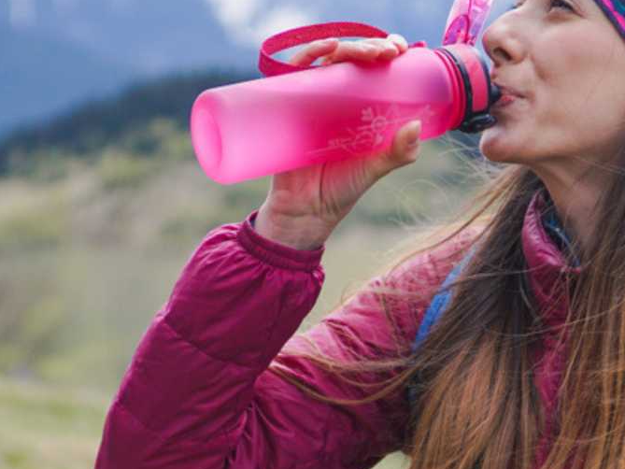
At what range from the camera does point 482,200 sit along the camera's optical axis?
294 cm

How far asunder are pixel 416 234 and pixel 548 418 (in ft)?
2.39

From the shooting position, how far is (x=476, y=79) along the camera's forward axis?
2.43 m

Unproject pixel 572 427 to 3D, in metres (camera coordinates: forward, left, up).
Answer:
(2.45, -0.54, -0.40)

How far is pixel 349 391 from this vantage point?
2649 millimetres

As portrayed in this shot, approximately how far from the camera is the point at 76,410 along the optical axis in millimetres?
22499

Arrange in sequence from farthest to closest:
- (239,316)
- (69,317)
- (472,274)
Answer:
1. (69,317)
2. (472,274)
3. (239,316)

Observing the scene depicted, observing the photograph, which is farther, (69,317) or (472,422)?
(69,317)

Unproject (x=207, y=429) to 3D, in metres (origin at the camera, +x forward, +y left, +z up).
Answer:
(2.35, 0.21, -0.39)

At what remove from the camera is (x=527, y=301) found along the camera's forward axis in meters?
2.63

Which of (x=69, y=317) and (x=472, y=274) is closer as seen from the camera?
(x=472, y=274)

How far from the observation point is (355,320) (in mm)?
2749

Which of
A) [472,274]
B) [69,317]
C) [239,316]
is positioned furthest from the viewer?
[69,317]

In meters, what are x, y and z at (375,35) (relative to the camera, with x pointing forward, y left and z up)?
(2.36, -0.12, 0.40)

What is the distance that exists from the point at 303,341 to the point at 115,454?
532mm

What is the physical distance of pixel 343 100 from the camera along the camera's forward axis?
2296mm

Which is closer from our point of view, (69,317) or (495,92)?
(495,92)

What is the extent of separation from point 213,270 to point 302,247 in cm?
18

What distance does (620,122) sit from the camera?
8.12ft

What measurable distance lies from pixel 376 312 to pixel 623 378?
23.9 inches

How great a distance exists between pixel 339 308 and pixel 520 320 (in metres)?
0.45

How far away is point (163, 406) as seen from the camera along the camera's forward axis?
233 cm

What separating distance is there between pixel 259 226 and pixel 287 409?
1.59 ft
